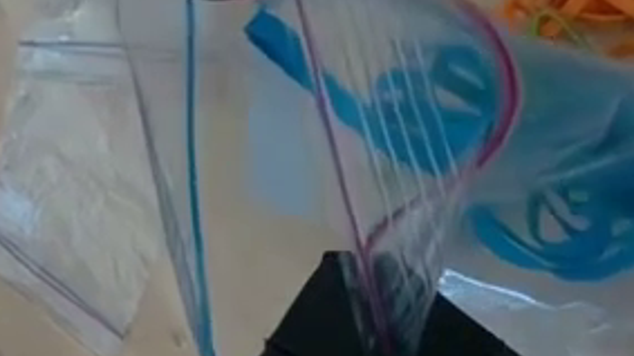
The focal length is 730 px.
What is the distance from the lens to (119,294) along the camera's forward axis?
1.475ft

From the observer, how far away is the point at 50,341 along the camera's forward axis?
48.2 cm

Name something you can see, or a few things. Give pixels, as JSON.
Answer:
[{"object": "bag", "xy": [570, 175]}]

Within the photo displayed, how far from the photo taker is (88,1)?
469mm

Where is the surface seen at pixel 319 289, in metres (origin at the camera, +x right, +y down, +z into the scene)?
(0.000, 0.014, 0.091)

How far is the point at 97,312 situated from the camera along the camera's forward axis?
0.459 m

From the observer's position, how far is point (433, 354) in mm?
74

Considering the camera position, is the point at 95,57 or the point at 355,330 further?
the point at 95,57

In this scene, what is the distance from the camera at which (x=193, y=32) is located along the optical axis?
422 millimetres

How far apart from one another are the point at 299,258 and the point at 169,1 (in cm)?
17.6

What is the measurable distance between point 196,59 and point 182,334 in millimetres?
161

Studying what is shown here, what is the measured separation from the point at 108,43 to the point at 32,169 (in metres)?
0.107

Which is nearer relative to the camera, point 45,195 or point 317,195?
point 317,195

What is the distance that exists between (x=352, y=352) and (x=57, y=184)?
444mm

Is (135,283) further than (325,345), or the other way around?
(135,283)

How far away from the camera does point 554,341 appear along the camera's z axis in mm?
309

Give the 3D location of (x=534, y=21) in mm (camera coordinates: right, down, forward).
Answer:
(91, -66, 304)

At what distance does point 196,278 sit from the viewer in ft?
1.371
